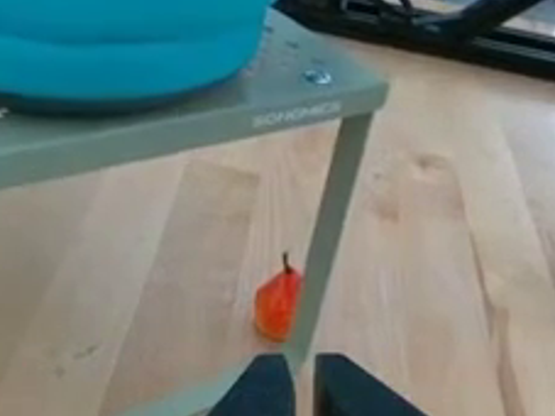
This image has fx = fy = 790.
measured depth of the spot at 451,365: 0.406 metres
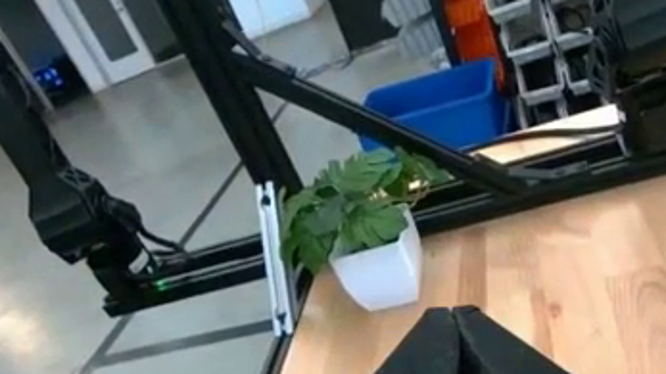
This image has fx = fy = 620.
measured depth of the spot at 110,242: 0.714 metres
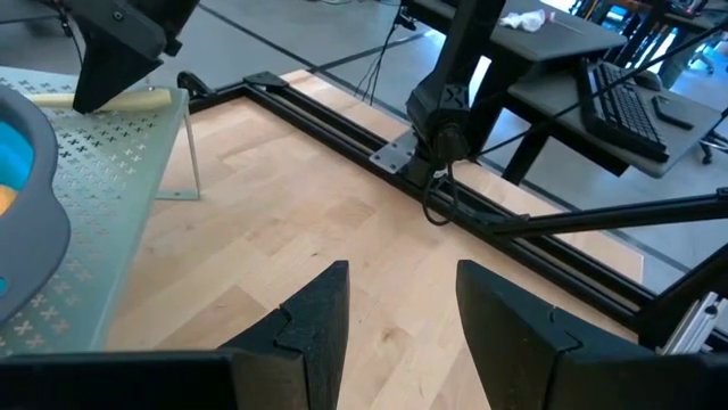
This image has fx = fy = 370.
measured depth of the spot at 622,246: 0.599 metres
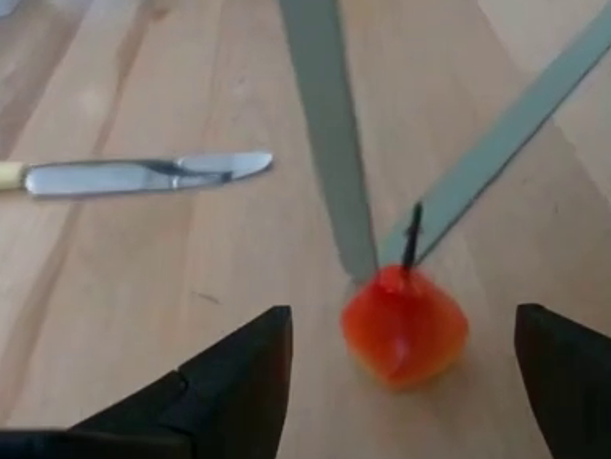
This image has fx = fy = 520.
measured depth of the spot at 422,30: 0.256 metres
